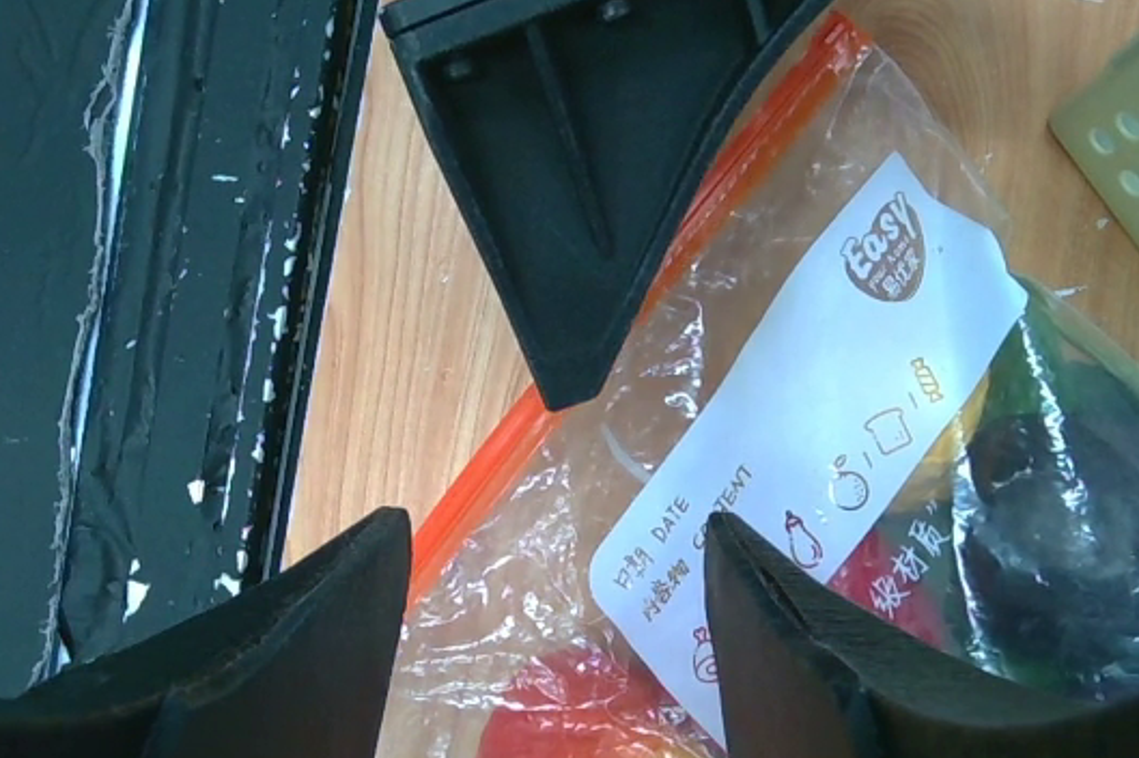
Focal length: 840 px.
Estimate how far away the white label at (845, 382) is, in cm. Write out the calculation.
Actual span ≈ 13.5 cm
Edges: (646, 662), (964, 217)
Span in the image = sqrt((964 - 646)^2 + (662 - 217)^2) = 547 px
Depth = focal length * actual span / span in the image = 840 * 13.5 / 547 = 20.7 cm
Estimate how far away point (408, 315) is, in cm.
27.5
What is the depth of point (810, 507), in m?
0.19
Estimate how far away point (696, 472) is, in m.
0.21
